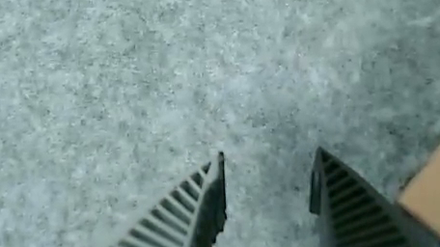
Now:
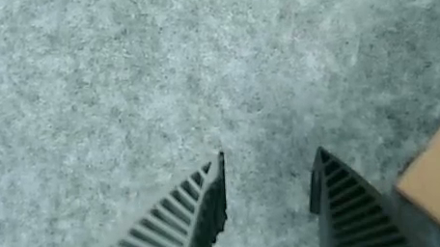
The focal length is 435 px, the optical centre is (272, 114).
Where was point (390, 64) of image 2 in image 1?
[392, 80]
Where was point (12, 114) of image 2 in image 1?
[22, 127]
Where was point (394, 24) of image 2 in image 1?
[395, 42]
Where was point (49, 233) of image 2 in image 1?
[57, 244]
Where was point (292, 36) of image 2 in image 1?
[296, 53]
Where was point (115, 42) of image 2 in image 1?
[123, 58]
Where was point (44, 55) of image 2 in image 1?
[55, 70]
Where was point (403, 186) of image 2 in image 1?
[405, 201]
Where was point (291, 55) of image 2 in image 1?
[296, 71]
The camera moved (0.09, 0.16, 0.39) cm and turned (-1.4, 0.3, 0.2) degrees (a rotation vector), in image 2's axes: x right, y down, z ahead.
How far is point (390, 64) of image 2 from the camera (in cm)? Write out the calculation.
In image 1: (392, 80)
Lens distortion: small
Without the rotation = (392, 80) rotated by (1.4, -0.3, -0.2) degrees = (390, 69)
Shift in y = 69 - 64 = 5 px, too small to triangulate
Estimated depth ≈ 15.7 cm
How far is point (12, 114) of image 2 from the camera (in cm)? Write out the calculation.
In image 1: (22, 127)
Lens distortion: small
Without the rotation = (22, 127) rotated by (1.4, -0.3, -0.2) degrees = (19, 117)
Shift in x = 19 - 12 = 7 px, too small to triangulate
Estimated depth ≈ 17.0 cm
